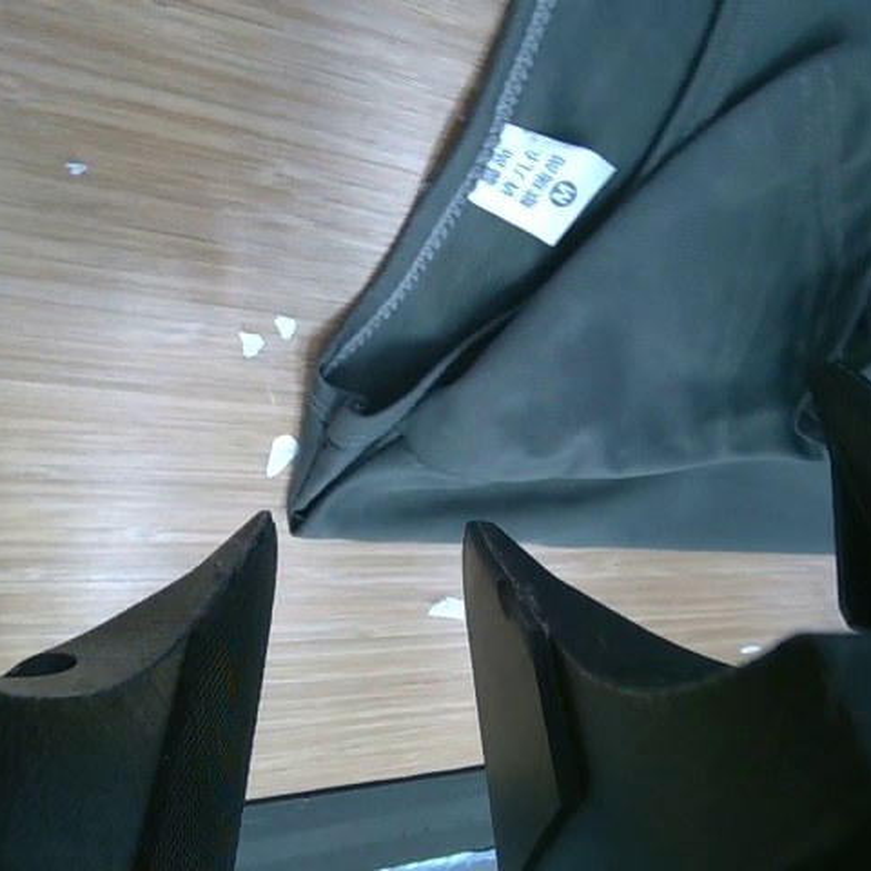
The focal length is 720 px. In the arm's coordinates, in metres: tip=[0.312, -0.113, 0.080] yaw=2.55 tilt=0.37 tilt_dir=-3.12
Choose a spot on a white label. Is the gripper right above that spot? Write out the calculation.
White label: at (539, 182)
Going straight down, the gripper lands at: (300, 359)
Gap right in the picture ≈ 0.064 m
Gap up in the picture ≈ 0.047 m
Picture right, in the arm's axes = (cos(yaw), sin(yaw)) = (cos(2.55), sin(2.55)) = (-0.830, 0.558)
Picture up, in the arm's axes = (-sin(yaw), cos(yaw)) = (-0.558, -0.830)
Move = gap right * picture right + gap up * picture up = 0.064 * (-0.830, 0.558) + 0.047 * (-0.558, -0.830) = (-0.079, -0.003) m
Goal = tip + move = (0.312, -0.113) + (-0.079, -0.003) = (0.233, -0.116) m
Length of the move = sqrt((-0.079)^2 + (-0.003)^2) = 0.079 m
Lined up (within 0.02 m)? 0.079 >= 0.02, so no
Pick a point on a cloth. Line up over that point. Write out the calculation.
Cloth: at (599, 389)
Going straight down, the gripper lands at: (300, 359)
Gap right in the picture ≈ 0.096 m
Gap up in the picture ≈ -0.025 m
Picture right, in the arm's axes = (cos(yaw), sin(yaw)) = (cos(2.55), sin(2.55)) = (-0.830, 0.558)
Picture up, in the arm's axes = (-sin(yaw), cos(yaw)) = (-0.558, -0.830)
Move = gap right * picture right + gap up * picture up = 0.096 * (-0.830, 0.558) + (-0.025) * (-0.558, -0.830) = (-0.066, 0.074) m
Goal = tip + move = (0.312, -0.113) + (-0.066, 0.074) = (0.246, -0.039) m
Length of the move = sqrt((-0.066)^2 + 0.074^2) = 0.099 m
Lined up to begin with (within 0.02 m)? 0.099 >= 0.02, so no
